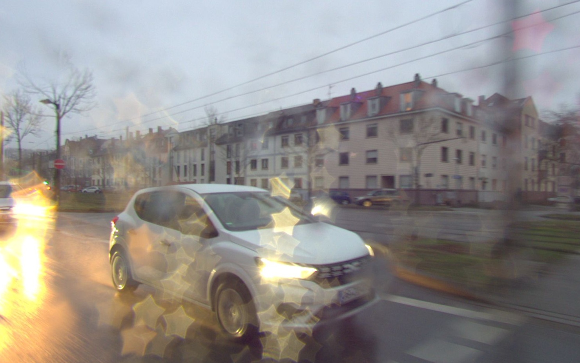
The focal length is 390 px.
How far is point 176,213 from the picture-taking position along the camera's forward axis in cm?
494

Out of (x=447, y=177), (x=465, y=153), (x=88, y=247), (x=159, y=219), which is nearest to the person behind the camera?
(x=159, y=219)

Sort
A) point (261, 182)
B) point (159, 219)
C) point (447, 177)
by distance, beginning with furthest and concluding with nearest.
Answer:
point (261, 182) → point (447, 177) → point (159, 219)

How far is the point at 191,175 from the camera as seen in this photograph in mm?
77581

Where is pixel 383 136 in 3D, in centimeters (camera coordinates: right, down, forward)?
(1082, -499, 4484)

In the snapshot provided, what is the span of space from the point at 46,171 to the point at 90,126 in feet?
11.5

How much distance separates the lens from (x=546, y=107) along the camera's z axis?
25.0 metres

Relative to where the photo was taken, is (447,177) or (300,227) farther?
(447,177)

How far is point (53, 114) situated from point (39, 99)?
3.35 ft

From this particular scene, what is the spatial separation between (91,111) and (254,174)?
38949 millimetres

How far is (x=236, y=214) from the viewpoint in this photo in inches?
202

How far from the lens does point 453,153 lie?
4272 cm

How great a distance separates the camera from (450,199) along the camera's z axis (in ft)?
138

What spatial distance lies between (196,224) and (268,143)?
55.7 metres

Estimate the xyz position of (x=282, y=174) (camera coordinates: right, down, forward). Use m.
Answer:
(-1.08, -1.06, 57.71)

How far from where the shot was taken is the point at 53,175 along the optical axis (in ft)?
77.9

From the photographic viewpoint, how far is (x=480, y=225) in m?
14.6

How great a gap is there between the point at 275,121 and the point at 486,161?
30.6 meters

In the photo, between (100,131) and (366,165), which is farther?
(366,165)

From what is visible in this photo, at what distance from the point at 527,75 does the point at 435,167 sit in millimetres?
36726

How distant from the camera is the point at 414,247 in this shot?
795 centimetres

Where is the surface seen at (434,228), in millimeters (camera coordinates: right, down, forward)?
(5064, 1614, 13481)

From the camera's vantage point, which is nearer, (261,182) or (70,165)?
(70,165)
